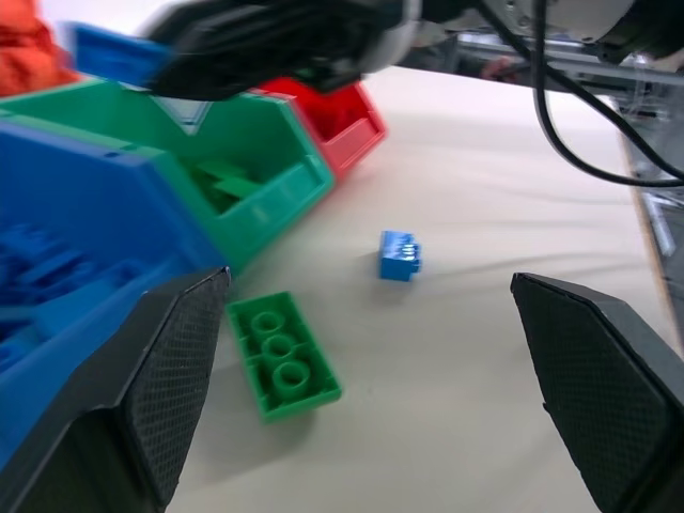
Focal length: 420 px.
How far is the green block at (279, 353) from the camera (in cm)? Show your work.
Physical size ≈ 2.9 cm
Endpoints: (245, 365), (315, 341)
Size in pixels = √((315 − 245)² + (365 − 341)²) = 74 px
Distance from the camera = focal length × physical size ÷ size in pixels = 420 × 2.9 ÷ 74 = 16.5 cm
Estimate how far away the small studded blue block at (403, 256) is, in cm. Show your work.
Physical size ≈ 2.2 cm
Endpoints: (380, 254), (419, 258)
Size in pixels = √((419 − 380)² + (258 − 254)²) = 39 px
Distance from the camera = focal length × physical size ÷ size in pixels = 420 × 2.2 ÷ 39 = 23.7 cm
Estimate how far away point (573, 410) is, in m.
0.076
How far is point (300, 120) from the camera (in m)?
0.279
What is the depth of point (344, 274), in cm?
25.2
